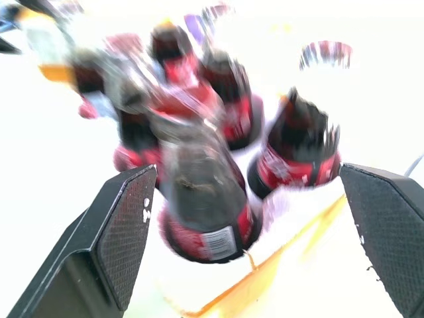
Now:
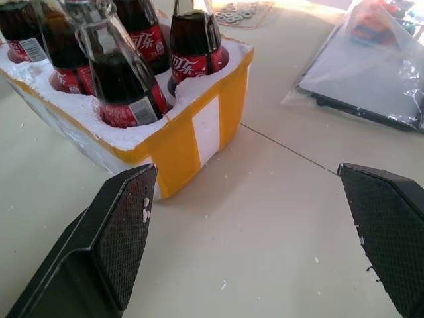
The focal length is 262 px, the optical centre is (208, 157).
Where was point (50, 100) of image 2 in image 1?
hidden
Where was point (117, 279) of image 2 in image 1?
on the gripper
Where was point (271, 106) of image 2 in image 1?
hidden
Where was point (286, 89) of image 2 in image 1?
hidden
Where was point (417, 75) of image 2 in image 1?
out of view
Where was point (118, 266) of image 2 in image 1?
on the gripper
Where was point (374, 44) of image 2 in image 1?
out of view
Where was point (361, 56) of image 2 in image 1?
out of view
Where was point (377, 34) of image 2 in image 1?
out of view
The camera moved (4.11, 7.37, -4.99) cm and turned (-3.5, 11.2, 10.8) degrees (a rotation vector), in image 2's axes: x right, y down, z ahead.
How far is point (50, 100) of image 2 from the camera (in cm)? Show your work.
Same point in image 1: hidden, so can't triangulate
Depth by eye ≈ 22.8 cm
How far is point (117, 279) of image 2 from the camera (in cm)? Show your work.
Same point in image 1: it moves with the camera, so can't triangulate
Depth by eye ≈ 6.5 cm
